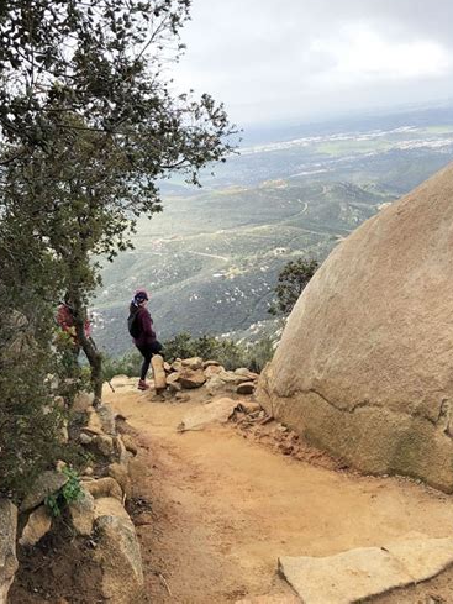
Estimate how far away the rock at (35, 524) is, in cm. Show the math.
Edge pixels: (49, 512), (18, 544)
Actual size ≈ 38.0 cm
Size in pixels = √((49 − 18)² + (544 − 512)²) = 45 px
Focal length ≈ 570 px
Distance from the camera = focal length × actual size / size in pixels = 570 × 38.0 / 45 = 481.3 cm
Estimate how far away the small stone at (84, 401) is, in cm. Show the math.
Edge pixels: (83, 390), (83, 412)
Actual size ≈ 30.2 cm
Size in pixels = 412 − 390 = 22 px
Distance from the camera = focal length × actual size / size in pixels = 570 × 30.2 / 22 = 782.5 cm
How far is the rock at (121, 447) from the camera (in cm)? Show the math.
Edge pixels: (118, 435), (122, 463)
Actual size ≈ 36.2 cm
Size in pixels = √((122 − 118)² + (463 − 435)²) = 28 px
Distance from the camera = focal length × actual size / size in pixels = 570 × 36.2 / 28 = 736.9 cm
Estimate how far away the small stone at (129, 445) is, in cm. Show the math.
Edge pixels: (121, 435), (136, 455)
Actual size ≈ 38.0 cm
Size in pixels = √((136 − 121)² + (455 − 435)²) = 25 px
Distance from the camera = focal length × actual size / size in pixels = 570 × 38.0 / 25 = 866.4 cm
